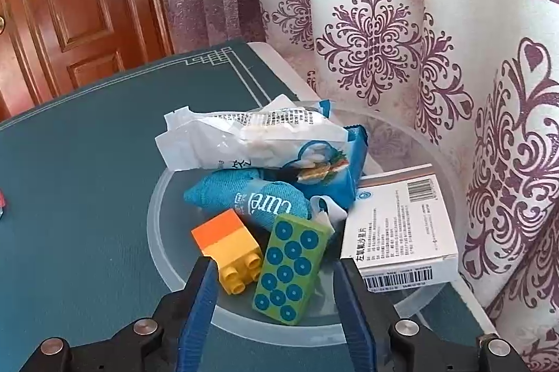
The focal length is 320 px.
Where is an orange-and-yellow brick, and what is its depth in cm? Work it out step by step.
Location: (227, 243)
Edge pixels: (212, 218), (251, 283)
Apparent size = √((251 − 212)² + (283 − 218)²) = 76 px
Physical size ≈ 4.8 cm
Distance = focal length × physical size ÷ apparent size = 320 × 4.8 ÷ 76 = 20.2 cm
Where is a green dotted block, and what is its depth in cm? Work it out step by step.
Location: (291, 271)
Edge pixels: (263, 260), (318, 275)
Apparent size = √((318 − 263)² + (275 − 260)²) = 57 px
Physical size ≈ 3.2 cm
Distance = focal length × physical size ÷ apparent size = 320 × 3.2 ÷ 57 = 18.0 cm
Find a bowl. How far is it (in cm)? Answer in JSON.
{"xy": [167, 260], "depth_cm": 18.2}
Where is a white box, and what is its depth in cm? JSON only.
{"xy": [399, 229], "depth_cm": 16.7}
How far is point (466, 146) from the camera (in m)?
0.210
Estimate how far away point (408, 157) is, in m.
0.257
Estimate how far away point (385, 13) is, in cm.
29.9
